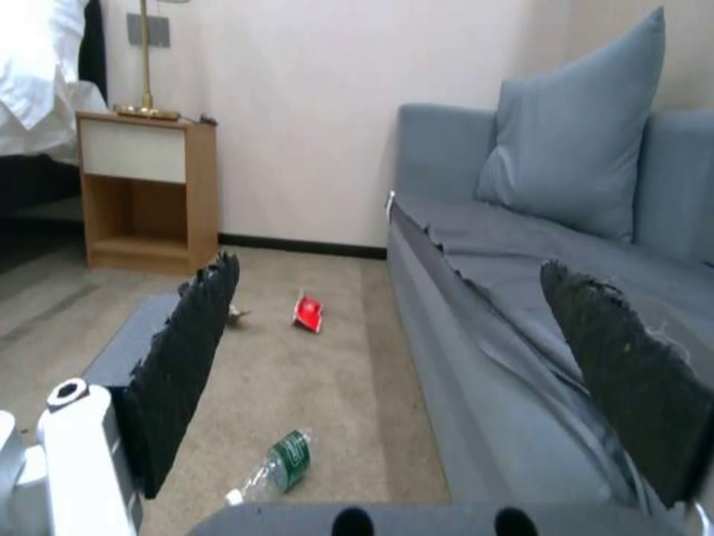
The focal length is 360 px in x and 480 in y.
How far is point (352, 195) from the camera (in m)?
1.79
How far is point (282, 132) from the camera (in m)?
1.72
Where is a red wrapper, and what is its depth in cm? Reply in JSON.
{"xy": [306, 311], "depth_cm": 119.5}
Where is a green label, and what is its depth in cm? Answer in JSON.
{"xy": [294, 455], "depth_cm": 65.7}
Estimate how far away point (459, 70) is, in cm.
169.1
